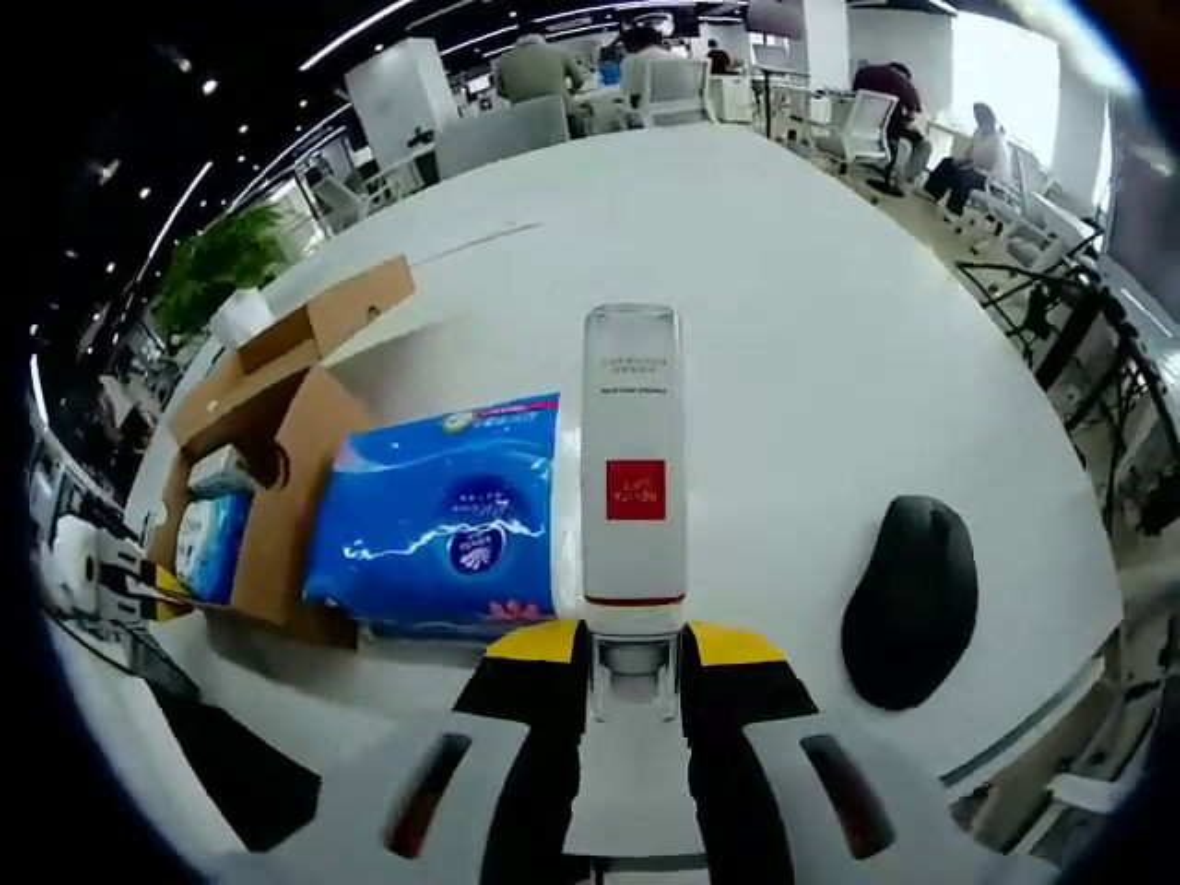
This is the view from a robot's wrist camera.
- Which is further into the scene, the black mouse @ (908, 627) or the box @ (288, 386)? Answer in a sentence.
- Between the black mouse @ (908, 627) and the box @ (288, 386), the greater distance from the camera belongs to the box.
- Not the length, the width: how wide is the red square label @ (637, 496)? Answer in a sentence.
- A gripper closing on the red square label @ (637, 496) needs an opening of about 1.4 cm.
